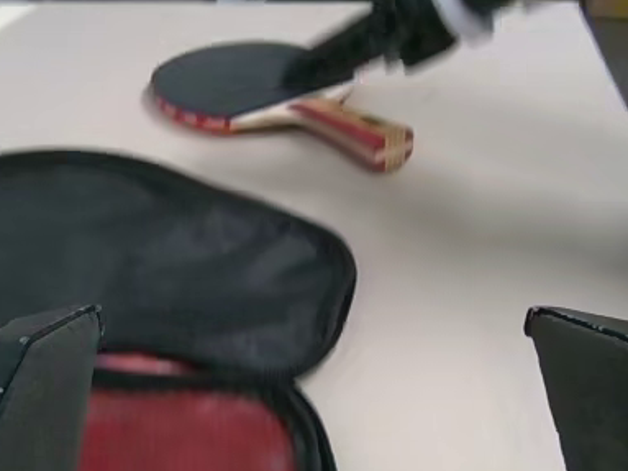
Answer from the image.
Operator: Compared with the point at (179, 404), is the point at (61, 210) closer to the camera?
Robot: nope
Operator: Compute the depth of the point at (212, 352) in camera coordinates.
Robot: 0.269 m
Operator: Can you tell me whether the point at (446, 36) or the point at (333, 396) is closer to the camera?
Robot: the point at (333, 396)
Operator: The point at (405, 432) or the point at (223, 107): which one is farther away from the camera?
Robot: the point at (223, 107)
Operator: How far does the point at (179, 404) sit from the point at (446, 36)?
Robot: 0.239 m
